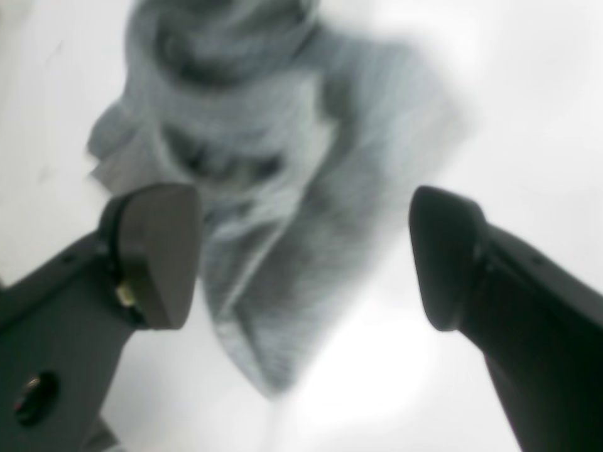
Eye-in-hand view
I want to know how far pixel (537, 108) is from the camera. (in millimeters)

The distance from the camera to pixel (537, 108) is 202 mm.

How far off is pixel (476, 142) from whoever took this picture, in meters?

The camera is separated from pixel (476, 142) by 0.207 m.

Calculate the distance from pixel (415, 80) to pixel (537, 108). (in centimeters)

The actual distance between pixel (415, 80) and pixel (537, 108) is close to 7.4 cm.

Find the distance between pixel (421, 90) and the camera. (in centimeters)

The distance from the camera to pixel (421, 90) is 22.2 cm.

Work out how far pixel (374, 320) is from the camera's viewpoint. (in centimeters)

Pixel (374, 320) appears at a camera distance of 20.2 cm.

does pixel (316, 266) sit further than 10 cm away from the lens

yes

